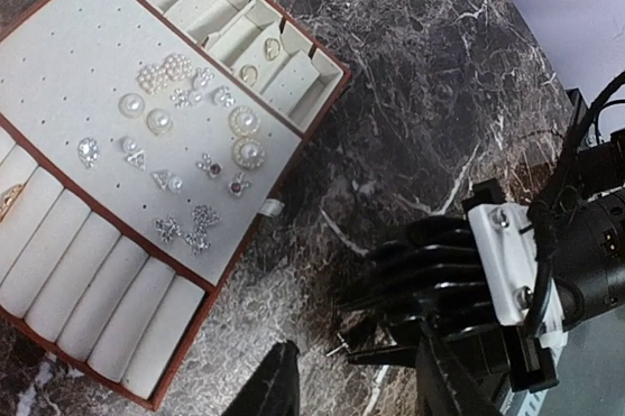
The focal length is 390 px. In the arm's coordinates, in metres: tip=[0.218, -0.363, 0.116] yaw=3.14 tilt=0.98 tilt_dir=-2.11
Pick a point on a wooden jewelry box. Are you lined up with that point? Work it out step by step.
Wooden jewelry box: at (165, 94)
Spot straight below the gripper: (230, 328)
Gap right in the picture ≈ -0.048 m
Gap up in the picture ≈ 0.103 m
Picture right, in the arm's axes = (cos(yaw), sin(yaw)) = (cos(3.14), sin(3.14)) = (-1.000, 0.002)
Picture up, in the arm's axes = (-sin(yaw), cos(yaw)) = (-0.002, -1.000)
Move = gap right × picture right + gap up × picture up = -0.048 × (-1.000, 0.002) + 0.103 × (-0.002, -1.000) = (0.048, -0.103) m
Target = tip + move = (0.218, -0.363) + (0.048, -0.103) = (0.266, -0.466) m
Distance to move = √(0.048² + (-0.103)²) = 0.114 m
Lined up (within 0.02 m)? 0.114 ≥ 0.02, so no
